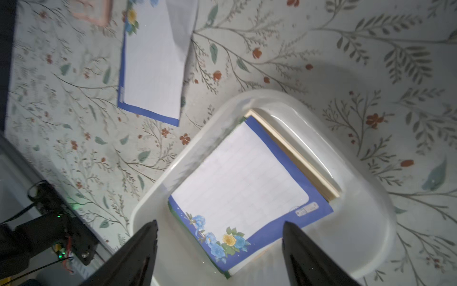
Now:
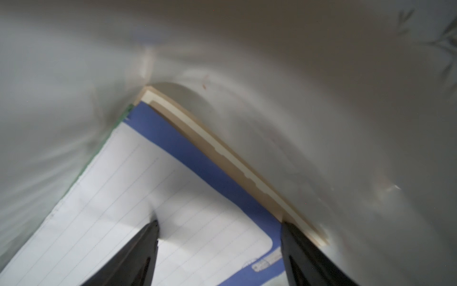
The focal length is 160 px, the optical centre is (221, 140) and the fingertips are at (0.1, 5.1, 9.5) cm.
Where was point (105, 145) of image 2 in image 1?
[231, 130]
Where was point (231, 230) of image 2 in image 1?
[283, 185]
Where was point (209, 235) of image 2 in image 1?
[272, 186]
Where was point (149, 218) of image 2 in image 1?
[243, 174]
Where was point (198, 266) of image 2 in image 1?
[263, 205]
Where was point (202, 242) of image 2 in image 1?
[268, 190]
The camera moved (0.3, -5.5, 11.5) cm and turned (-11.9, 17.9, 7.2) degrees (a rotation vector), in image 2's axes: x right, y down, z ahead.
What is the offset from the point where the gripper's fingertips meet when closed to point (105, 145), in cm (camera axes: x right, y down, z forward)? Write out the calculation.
Match in image 1: (231, 130)
Lens distortion: small
With the camera's turn undone = (231, 130) rotated by (11.9, -17.9, -7.2) degrees = (176, 97)
Parallax in x = 176 − 105 = 71 px
Pixels from centre = 176 − 221 = -45 px
Depth = (focal length × move right − pixels from centre × move ahead) ÷ parallax = (160 × 0.3 − (-45) × 11.5) ÷ 71 = (48 − (-517.5)) ÷ 71 = 565.5 ÷ 71 = 8.0 cm
Right of the camera = (x − centre x) × depth ÷ focal length = (105 − 221) × 8.0 ÷ 160 = -5.8 cm
Down from the camera = (y − centre y) × depth ÷ focal length = (145 − 140) × 8.0 ÷ 160 = 0.2 cm
Offset = (right, down, depth) − fingertips = (-5.8, 0.2, 8.0) − (0.1, 5.1, 9.5) = (-5.9, -4.9, -1.5) cm
Would the fingertips close on that exact spot? no
